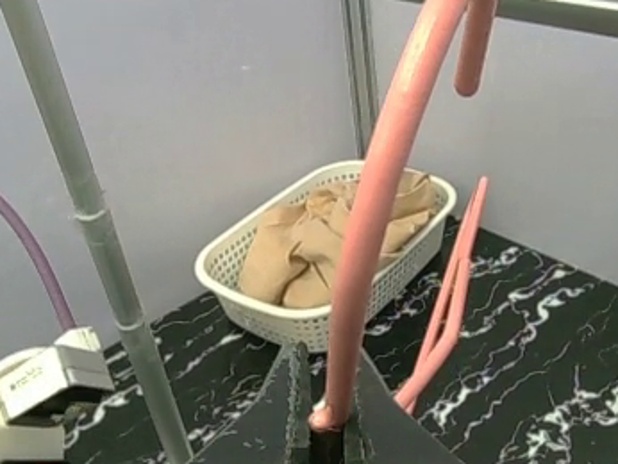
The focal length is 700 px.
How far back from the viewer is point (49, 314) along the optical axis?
880mm

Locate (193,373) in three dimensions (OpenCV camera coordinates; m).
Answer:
(-0.140, 0.174, 0.853)

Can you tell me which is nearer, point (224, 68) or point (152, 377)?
point (152, 377)

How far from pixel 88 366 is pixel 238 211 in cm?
67.1

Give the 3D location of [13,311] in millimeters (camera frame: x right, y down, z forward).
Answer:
(-356, 96, 850)

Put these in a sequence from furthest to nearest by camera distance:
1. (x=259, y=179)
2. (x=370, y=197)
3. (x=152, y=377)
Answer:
(x=259, y=179)
(x=152, y=377)
(x=370, y=197)

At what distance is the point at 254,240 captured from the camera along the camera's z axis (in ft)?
3.108

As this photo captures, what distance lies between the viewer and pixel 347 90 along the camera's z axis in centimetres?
106.7

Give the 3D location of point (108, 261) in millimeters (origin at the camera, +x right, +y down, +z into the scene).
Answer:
(-141, 21, 498)

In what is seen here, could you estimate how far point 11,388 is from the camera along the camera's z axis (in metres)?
0.335

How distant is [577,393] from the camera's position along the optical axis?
0.736 metres

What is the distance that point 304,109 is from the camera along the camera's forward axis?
1031 millimetres

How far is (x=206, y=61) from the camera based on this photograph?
90.2 centimetres

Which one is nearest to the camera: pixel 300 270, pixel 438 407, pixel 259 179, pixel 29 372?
pixel 29 372

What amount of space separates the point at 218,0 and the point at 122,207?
285 millimetres

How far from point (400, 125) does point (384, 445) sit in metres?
0.043

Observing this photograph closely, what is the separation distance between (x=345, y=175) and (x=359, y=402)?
0.967m

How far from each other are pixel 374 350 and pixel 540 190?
1.012 feet

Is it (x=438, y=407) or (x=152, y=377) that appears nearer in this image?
(x=152, y=377)

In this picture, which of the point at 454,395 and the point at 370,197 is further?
the point at 454,395

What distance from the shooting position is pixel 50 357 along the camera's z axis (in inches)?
13.23

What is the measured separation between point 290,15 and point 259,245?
0.314 m

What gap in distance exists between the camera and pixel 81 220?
0.477 m
